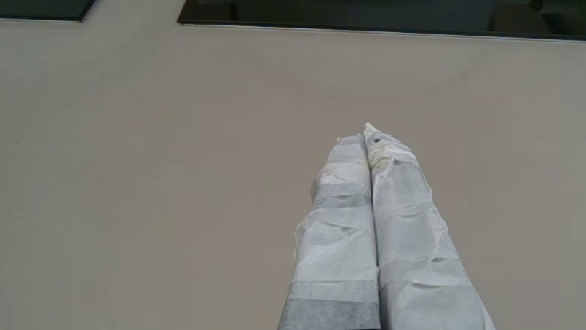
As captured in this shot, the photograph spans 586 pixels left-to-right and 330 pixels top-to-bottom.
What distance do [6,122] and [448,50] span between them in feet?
1.049

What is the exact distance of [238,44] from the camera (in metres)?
0.372

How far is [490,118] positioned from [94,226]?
10.04 inches

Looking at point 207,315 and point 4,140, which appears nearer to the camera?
point 207,315

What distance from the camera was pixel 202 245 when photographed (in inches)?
10.22

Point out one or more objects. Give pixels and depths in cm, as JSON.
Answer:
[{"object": "beige counter", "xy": [80, 184], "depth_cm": 29.3}]

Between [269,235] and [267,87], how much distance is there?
122mm

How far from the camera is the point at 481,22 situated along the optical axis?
0.374 meters

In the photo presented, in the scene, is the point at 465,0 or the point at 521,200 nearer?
the point at 521,200

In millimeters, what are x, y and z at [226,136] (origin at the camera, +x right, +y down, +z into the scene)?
(-43, -18, 310)

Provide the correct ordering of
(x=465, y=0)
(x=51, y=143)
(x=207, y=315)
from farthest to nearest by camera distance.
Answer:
(x=465, y=0) → (x=51, y=143) → (x=207, y=315)

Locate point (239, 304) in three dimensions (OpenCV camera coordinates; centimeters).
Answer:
(-2.6, 7.0, 23.6)

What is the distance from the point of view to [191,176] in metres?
0.291

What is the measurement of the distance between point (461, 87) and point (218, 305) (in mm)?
221

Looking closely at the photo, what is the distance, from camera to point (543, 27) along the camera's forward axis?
36.7 cm

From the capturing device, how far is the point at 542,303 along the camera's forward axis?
0.734ft

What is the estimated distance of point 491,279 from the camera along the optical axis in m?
0.234

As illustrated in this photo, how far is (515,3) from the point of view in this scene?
1.278 feet
